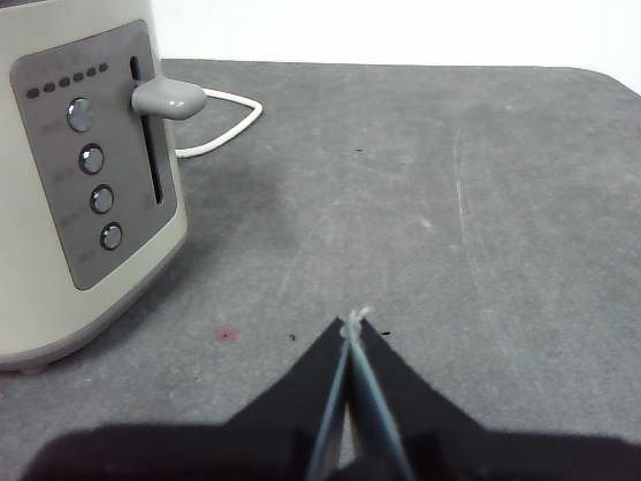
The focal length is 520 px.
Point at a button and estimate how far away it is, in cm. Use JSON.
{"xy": [79, 114], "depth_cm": 22.0}
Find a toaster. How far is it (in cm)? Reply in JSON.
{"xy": [85, 214], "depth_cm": 23.4}
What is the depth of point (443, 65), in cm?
74.8
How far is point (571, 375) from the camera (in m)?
0.274
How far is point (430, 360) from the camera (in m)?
0.279
